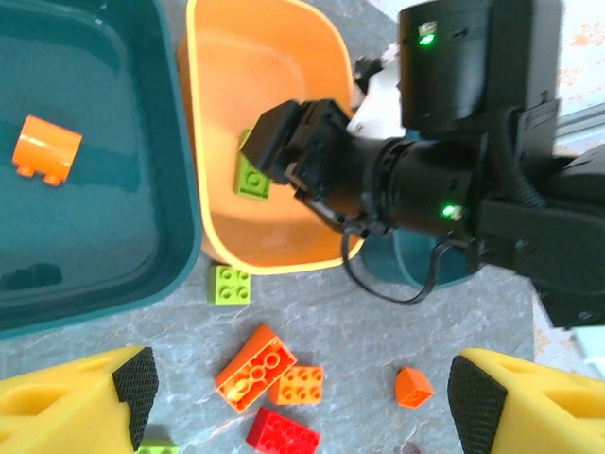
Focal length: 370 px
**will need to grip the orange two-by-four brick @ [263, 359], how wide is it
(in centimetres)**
3.9 centimetres.

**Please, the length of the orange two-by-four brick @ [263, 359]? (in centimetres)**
6.6 centimetres.

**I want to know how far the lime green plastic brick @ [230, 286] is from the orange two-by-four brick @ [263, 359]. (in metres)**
0.068 metres.

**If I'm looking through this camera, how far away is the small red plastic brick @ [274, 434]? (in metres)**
0.323 metres.

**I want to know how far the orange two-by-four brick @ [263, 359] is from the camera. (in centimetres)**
31.5 centimetres.

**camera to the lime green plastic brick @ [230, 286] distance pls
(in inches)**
12.4 inches.

